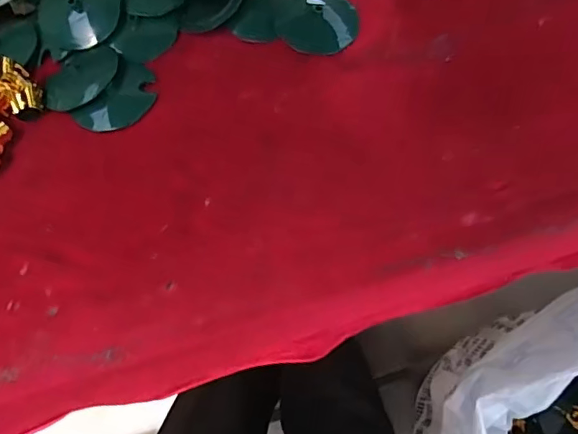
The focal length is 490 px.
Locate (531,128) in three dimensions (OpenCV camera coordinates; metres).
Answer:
(0.185, -0.067, 0.377)

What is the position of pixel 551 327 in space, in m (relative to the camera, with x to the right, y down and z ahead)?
(0.265, 0.111, 0.502)

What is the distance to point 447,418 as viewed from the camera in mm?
507

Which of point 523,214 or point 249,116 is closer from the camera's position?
point 523,214

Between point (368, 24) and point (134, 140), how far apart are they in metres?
0.232

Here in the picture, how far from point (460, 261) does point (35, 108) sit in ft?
1.195

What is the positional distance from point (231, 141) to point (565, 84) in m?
0.272

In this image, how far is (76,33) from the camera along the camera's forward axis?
1.550 feet

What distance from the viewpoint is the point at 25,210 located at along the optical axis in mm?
384

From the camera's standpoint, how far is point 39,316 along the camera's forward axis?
33.9 centimetres

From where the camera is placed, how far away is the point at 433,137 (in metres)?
0.381

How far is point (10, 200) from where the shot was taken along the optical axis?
38.9cm

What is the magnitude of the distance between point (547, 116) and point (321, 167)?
7.05 inches

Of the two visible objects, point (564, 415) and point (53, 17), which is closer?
point (53, 17)

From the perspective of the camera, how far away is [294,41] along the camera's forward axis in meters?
0.441

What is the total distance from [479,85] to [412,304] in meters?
0.185

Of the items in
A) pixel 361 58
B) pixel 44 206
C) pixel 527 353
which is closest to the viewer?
pixel 44 206

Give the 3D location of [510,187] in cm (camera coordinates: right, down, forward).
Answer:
(15.8, -2.1, 35.3)

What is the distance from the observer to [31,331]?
335mm

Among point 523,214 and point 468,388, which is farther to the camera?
point 468,388

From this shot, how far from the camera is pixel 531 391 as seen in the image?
1.541 ft

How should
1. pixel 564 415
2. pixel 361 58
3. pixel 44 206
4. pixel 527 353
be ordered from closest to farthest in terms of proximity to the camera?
1. pixel 44 206
2. pixel 361 58
3. pixel 527 353
4. pixel 564 415

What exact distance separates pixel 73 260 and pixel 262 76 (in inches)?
8.47
